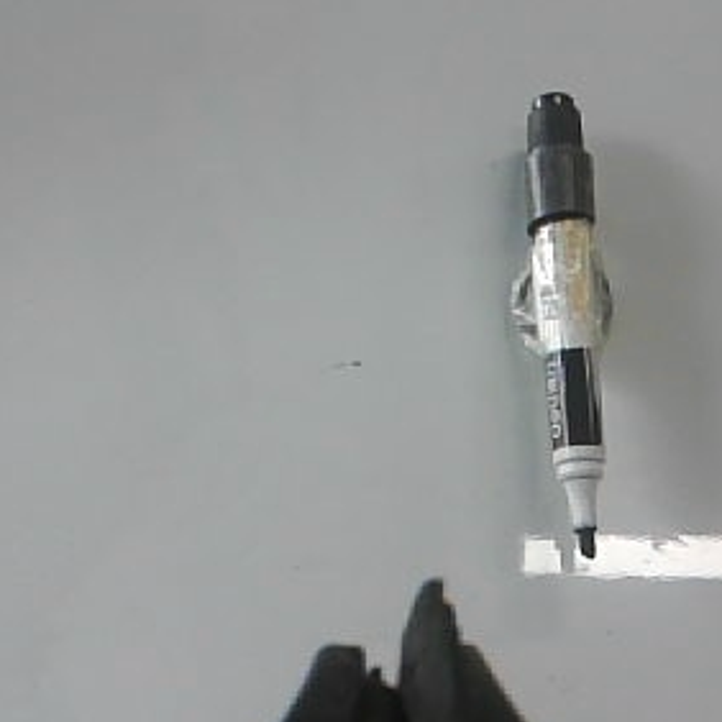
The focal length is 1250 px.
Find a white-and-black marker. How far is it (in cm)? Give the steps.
Pixel: (564, 300)
Edges: (561, 93), (561, 485)
Size in the image = 485 - 93 = 392 px
Actual size: about 11.4 cm
Depth = focal length * actual size / size in the image = 1250 * 11.4 / 392 = 36.4 cm
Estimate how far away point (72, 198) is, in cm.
38.5
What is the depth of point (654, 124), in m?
0.39
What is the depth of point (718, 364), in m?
0.38
